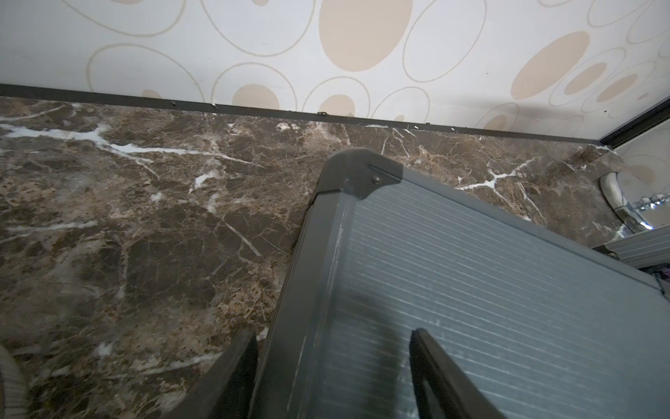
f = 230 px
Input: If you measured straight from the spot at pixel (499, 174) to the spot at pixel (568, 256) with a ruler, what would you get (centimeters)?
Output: approx. 24.1 centimeters
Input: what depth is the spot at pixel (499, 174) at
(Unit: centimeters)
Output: approx. 37.1 centimeters
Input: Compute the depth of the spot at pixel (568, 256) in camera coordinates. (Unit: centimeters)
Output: approx. 16.6 centimeters
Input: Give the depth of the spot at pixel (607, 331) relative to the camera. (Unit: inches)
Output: approx. 5.7 inches
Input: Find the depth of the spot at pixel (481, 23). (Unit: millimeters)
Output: approx. 289 millimeters
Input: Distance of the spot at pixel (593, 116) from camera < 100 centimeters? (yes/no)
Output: yes
